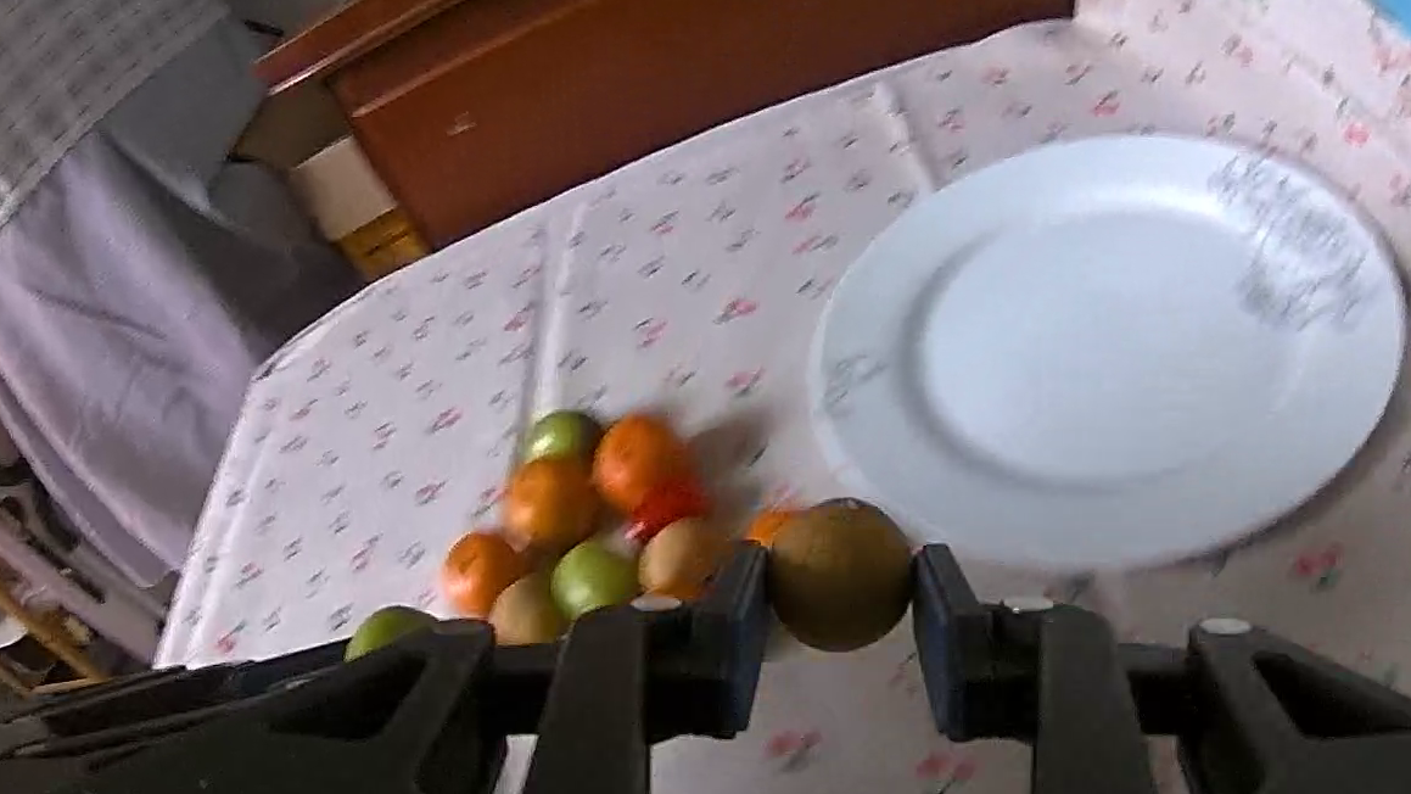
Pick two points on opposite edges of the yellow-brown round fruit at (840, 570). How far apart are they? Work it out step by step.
Actual size ≈ 2.4 cm
Endpoints: (840, 501), (840, 650)
Apparent size = 650 − 501 = 149 px
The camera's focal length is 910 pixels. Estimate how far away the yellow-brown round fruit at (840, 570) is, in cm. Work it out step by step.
Depth = focal length × actual size ÷ apparent size = 910 × 2.4 ÷ 149 = 14.7 cm
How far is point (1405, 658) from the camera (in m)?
0.189
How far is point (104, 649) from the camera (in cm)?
72.4
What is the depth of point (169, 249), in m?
0.547
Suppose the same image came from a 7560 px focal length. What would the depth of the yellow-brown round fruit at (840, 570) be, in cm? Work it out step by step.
Depth = focal length × actual size ÷ apparent size = 7560 × 2.4 ÷ 149 = 121.8 cm
